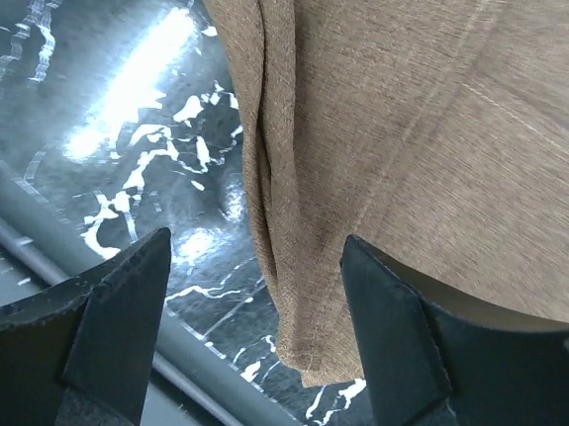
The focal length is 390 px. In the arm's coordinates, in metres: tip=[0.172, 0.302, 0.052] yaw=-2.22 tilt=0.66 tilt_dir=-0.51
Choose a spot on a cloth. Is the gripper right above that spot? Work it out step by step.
Cloth: pixel (401, 77)
Spot straight below the gripper: (258, 225)
Error right in the picture ~ 0.061 m
Error up in the picture ~ 0.063 m
Picture right, in the arm's axes = (cos(yaw), sin(yaw)) = (cos(-2.22), sin(-2.22)) = (-0.605, -0.797)
Picture up, in the arm's axes = (-sin(yaw), cos(yaw)) = (0.797, -0.605)
Move = error right * picture right + error up * picture up = 0.061 * (-0.605, -0.797) + 0.063 * (0.797, -0.605) = (0.013, -0.087) m
Target = tip + move = (0.172, 0.302) + (0.013, -0.087) = (0.185, 0.215) m
Length of the move = sqrt(0.013**2 + (-0.087)**2) = 0.088 m
Lined up (within 0.02 m)? 0.088 >= 0.02, so no
